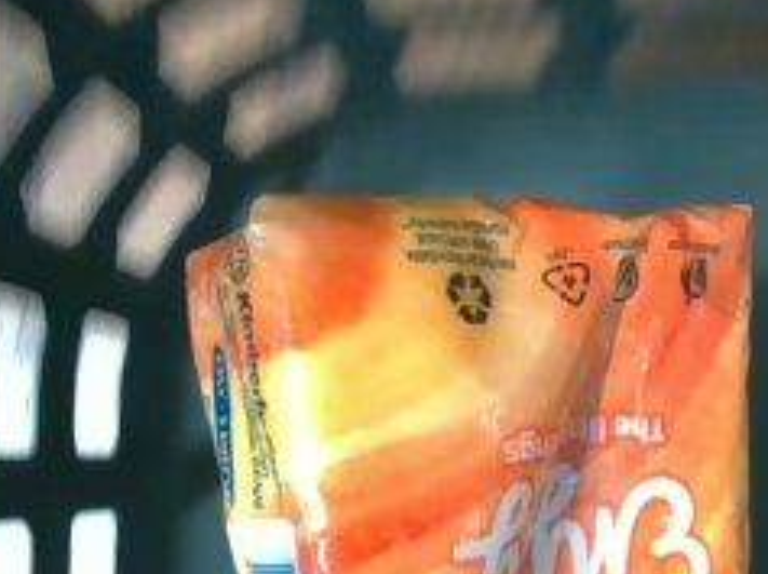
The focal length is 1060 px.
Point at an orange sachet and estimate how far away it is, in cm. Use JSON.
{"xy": [474, 358], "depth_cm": 8.4}
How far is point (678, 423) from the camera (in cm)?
9.9
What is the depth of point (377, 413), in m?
0.082
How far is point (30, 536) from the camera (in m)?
0.140
